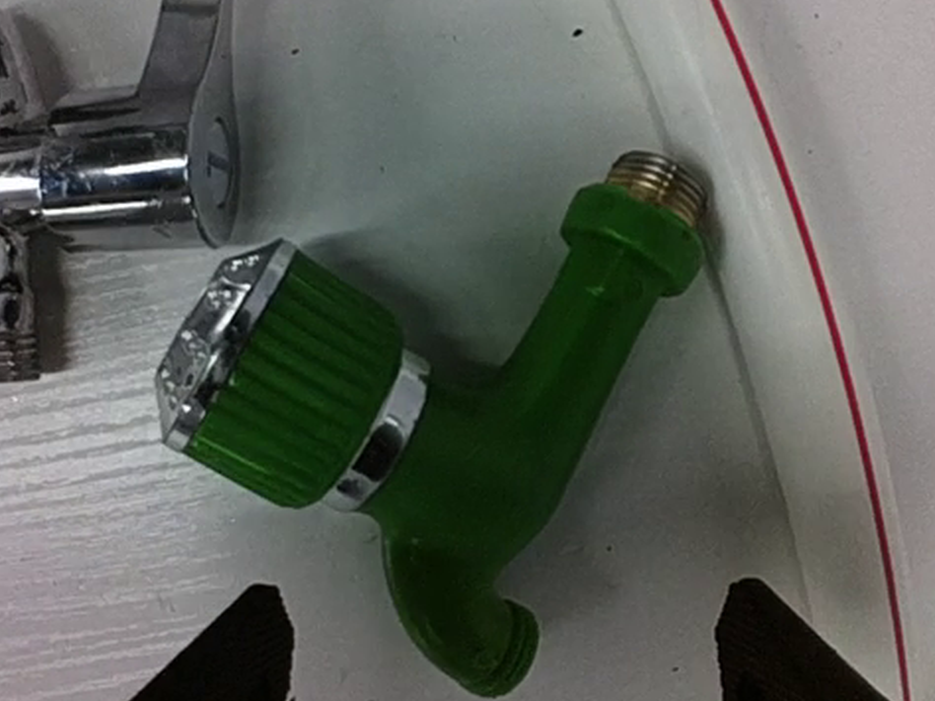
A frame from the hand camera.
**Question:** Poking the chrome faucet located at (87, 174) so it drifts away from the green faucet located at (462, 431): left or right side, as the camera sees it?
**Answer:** right

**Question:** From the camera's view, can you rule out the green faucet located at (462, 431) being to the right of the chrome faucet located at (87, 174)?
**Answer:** no

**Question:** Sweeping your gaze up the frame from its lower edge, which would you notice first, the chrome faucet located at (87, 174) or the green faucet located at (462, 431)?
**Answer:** the green faucet

